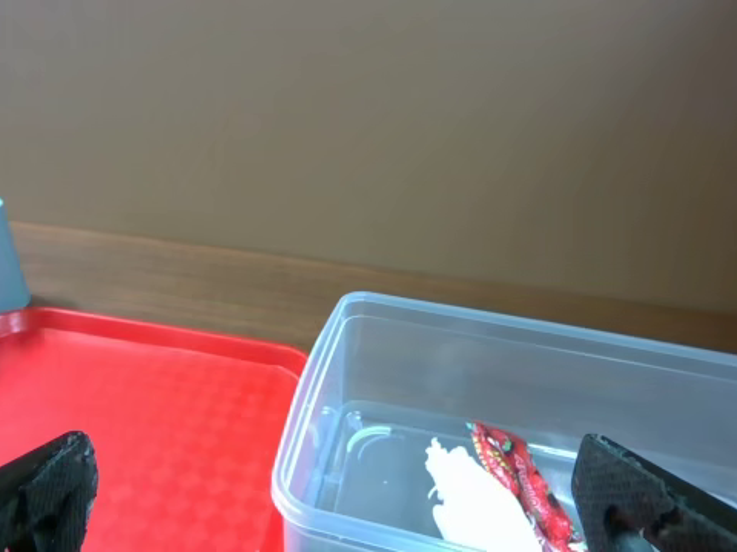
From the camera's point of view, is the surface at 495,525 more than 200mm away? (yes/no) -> yes
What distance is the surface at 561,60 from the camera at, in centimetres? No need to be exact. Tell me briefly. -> The distance between the lens and the surface at 561,60 is 52cm.
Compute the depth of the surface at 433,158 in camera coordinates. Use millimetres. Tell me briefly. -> The camera sees the surface at 433,158 at a depth of 565mm.
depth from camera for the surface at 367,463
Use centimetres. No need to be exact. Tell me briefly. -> The camera is separated from the surface at 367,463 by 33cm.
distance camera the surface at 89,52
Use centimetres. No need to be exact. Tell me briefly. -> The z-distance from the camera to the surface at 89,52 is 53cm.
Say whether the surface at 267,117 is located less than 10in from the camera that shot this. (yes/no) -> no
